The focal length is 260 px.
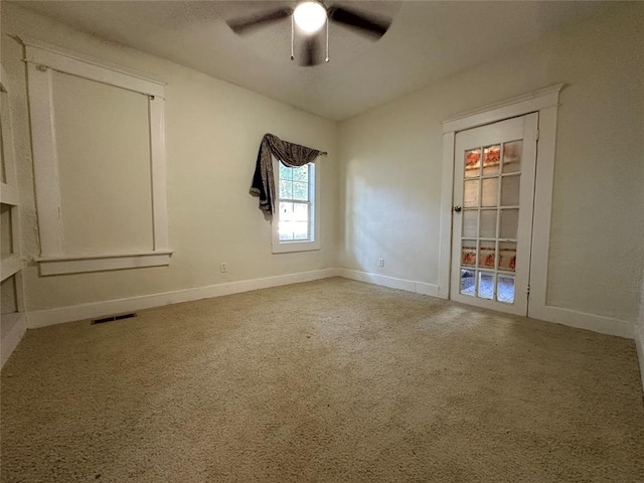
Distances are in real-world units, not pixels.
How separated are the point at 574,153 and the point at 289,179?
3.03 metres

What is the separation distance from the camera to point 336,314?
251 cm

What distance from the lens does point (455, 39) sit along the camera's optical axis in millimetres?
2312

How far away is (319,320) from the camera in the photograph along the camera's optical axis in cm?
235

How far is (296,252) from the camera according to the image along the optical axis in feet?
12.6

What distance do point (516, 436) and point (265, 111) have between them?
3743mm

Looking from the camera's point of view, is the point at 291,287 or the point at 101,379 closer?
the point at 101,379

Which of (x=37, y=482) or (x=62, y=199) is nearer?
(x=37, y=482)

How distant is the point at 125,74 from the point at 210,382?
281cm

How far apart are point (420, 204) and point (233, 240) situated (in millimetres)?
2337

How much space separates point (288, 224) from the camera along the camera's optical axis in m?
3.82

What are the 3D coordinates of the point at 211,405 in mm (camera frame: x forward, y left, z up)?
(1237, 517, -767)

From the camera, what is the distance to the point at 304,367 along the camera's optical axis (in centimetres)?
157

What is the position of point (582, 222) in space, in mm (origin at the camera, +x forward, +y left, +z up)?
(2166, -2136, 153)

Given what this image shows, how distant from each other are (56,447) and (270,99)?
363 cm

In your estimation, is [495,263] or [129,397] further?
[495,263]

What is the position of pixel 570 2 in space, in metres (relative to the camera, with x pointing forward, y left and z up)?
(1.93, -1.81, 1.75)

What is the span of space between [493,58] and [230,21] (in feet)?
8.03

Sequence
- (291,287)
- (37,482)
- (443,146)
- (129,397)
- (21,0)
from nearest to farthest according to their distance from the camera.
(37,482)
(129,397)
(21,0)
(443,146)
(291,287)

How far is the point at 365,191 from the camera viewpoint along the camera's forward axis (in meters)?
3.89

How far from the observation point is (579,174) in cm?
217

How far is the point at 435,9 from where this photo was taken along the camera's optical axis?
1983 mm

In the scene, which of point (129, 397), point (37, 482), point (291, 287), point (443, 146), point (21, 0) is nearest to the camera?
point (37, 482)
